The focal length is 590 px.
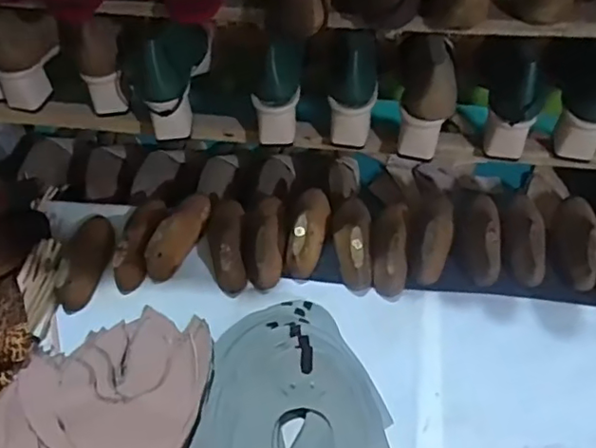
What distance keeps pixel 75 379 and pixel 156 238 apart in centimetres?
19.1

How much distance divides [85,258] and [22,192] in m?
0.214

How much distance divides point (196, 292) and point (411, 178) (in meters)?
0.440

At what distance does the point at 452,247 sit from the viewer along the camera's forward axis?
775mm

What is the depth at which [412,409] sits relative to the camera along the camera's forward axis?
2.157 feet

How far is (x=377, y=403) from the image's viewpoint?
0.657 m

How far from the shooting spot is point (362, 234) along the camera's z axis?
28.98 inches

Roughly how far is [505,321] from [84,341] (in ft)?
1.671

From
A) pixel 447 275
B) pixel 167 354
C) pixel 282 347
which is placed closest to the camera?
pixel 282 347

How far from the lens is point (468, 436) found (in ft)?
2.110

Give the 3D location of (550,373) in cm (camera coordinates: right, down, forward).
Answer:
(28.5, 16.8, 66.7)

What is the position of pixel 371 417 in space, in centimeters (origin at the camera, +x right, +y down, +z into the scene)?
(7.8, 20.4, 62.5)

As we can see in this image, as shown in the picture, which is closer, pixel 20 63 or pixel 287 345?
pixel 287 345

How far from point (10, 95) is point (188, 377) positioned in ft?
1.485

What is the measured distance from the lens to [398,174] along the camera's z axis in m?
1.016

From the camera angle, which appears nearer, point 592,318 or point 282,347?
point 282,347

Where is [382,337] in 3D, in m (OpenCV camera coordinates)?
(0.100, 0.134, 0.699)

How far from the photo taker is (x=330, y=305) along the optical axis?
2.391ft

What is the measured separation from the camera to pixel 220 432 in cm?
61.8

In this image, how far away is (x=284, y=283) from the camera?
759 millimetres

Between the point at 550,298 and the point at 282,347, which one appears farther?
the point at 550,298

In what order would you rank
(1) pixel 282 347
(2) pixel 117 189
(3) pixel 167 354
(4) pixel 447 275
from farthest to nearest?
(2) pixel 117 189 → (4) pixel 447 275 → (3) pixel 167 354 → (1) pixel 282 347

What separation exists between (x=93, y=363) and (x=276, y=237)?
266 millimetres
